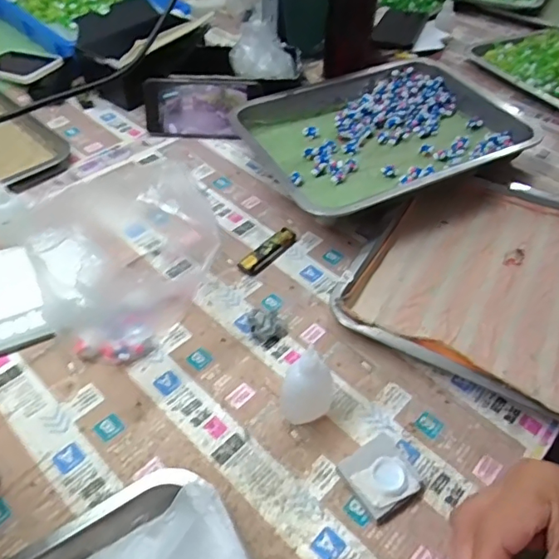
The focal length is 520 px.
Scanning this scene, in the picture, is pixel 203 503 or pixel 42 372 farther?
pixel 42 372

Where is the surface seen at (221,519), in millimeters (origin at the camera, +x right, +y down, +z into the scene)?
(-39, 163, 365)

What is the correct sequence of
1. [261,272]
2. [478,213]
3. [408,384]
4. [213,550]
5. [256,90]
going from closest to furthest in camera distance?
[213,550] < [408,384] < [261,272] < [478,213] < [256,90]

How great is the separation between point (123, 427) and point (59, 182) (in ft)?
1.161

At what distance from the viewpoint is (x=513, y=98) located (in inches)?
28.58

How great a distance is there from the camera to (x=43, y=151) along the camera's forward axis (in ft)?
2.235

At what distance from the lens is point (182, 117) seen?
708 mm

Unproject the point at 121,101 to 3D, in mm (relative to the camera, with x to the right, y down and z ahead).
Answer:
(-230, -260, 752)

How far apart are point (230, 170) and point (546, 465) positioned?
51.2 centimetres

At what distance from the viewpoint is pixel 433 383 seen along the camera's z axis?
0.474m

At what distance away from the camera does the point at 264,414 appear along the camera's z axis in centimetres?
45.2

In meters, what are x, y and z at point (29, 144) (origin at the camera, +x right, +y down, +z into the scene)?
(-0.327, -0.178, 0.683)

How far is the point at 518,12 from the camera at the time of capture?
83.5 cm

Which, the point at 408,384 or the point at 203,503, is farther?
the point at 408,384

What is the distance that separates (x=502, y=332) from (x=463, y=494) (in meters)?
0.170

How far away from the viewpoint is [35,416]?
0.448m

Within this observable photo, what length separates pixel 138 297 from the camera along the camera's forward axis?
52.3 centimetres

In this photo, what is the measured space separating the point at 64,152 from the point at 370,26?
451 mm

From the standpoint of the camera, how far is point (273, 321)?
0.500 m

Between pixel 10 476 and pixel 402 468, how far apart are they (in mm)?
301

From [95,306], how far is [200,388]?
0.120m

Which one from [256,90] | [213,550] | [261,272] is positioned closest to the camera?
[213,550]

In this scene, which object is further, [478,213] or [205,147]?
[205,147]
